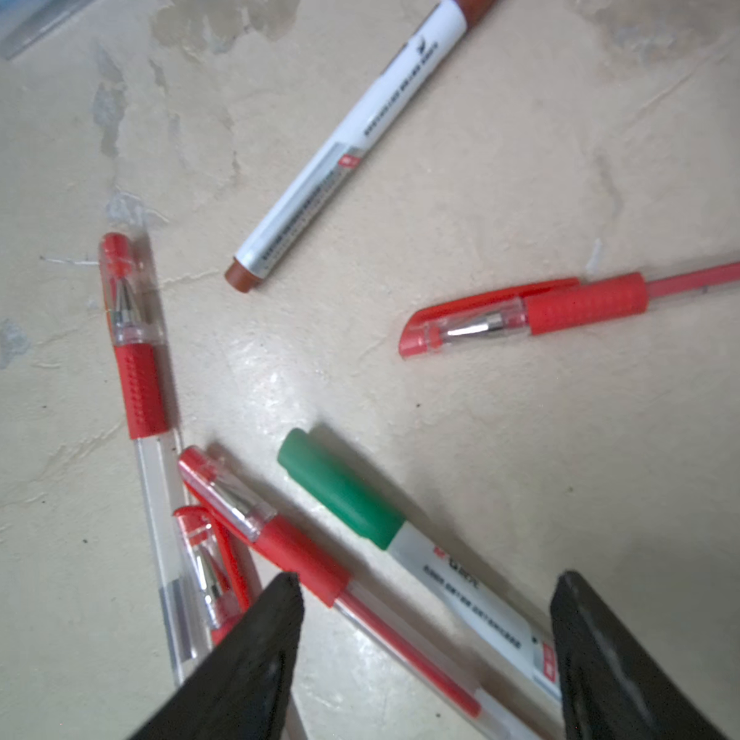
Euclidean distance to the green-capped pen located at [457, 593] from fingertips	2.9 cm.
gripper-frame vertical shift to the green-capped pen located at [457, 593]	2.1 cm down.
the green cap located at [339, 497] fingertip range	4.1 cm.
